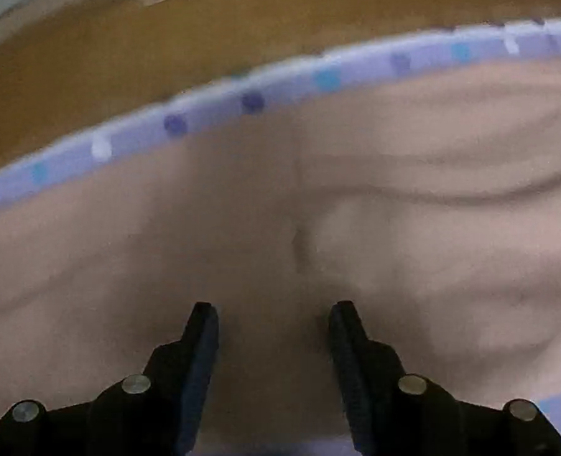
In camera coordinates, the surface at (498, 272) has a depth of 13.7 centimetres.
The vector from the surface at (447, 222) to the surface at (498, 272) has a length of 3.1 centimetres.
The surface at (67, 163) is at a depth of 20.2 centimetres.
